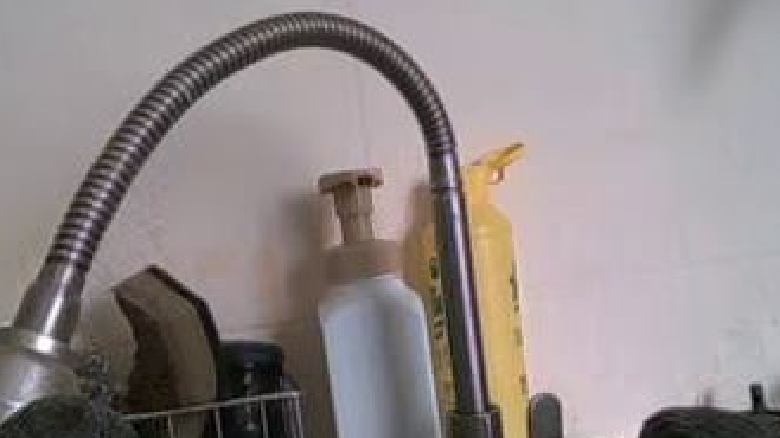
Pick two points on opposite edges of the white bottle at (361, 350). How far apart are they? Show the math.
Real size ≈ 5.3 cm
Endpoints: (325, 356), (428, 341)
Size in the image = √((428 − 325)² + (356 − 341)²) = 104 px
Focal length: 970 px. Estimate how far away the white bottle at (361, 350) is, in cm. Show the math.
Depth = focal length × real size / size in the image = 970 × 5.3 / 104 = 49.4 cm
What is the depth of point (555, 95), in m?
0.563
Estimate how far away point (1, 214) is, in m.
0.513
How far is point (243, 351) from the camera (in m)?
0.505
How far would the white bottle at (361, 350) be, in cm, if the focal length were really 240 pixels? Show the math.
Depth = focal length × real size / size in the image = 240 × 5.3 / 104 = 12.2 cm
